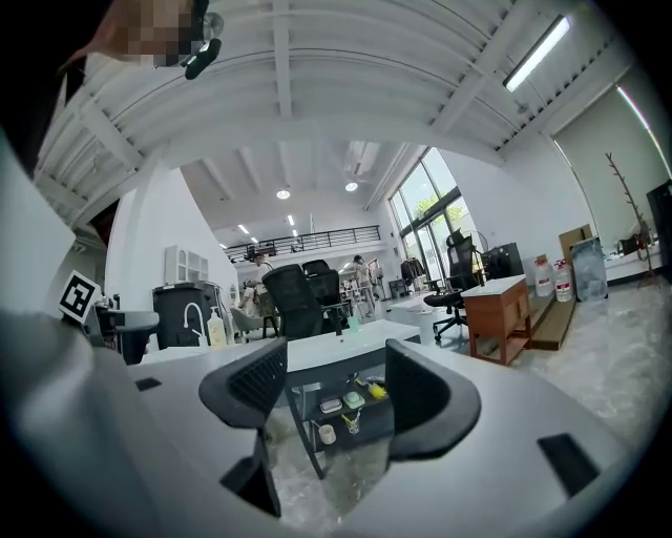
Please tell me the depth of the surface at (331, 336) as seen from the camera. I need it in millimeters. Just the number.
938

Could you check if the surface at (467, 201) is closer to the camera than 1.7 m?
No.

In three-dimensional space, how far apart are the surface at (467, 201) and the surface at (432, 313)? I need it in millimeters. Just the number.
2773

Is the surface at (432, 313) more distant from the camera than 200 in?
No.

